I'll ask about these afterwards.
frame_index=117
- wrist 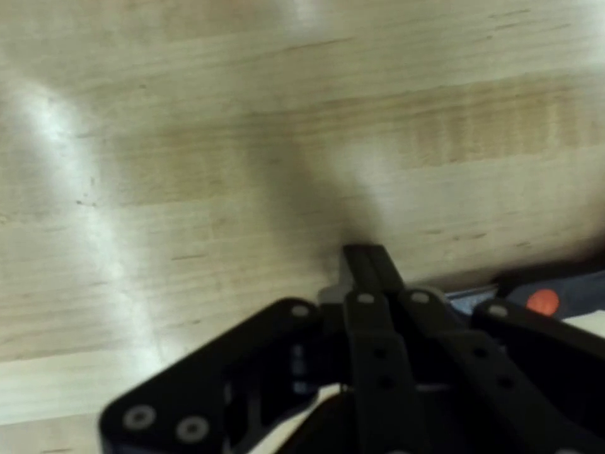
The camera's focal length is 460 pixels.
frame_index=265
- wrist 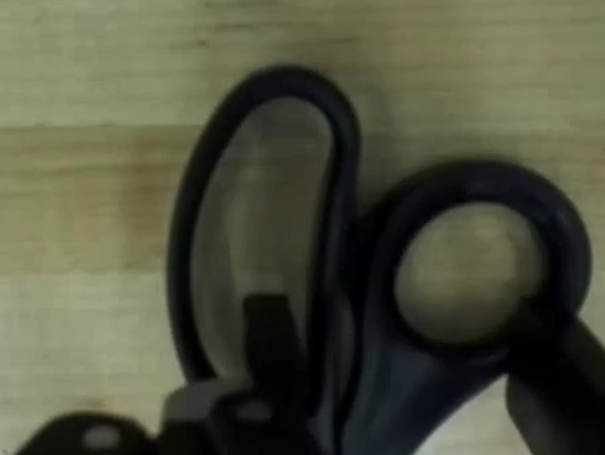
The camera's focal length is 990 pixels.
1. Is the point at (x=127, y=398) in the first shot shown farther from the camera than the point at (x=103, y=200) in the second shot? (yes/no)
No
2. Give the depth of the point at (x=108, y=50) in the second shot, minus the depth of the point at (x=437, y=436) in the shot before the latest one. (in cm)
8.6
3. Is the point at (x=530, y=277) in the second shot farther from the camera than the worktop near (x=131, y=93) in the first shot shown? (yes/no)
Yes
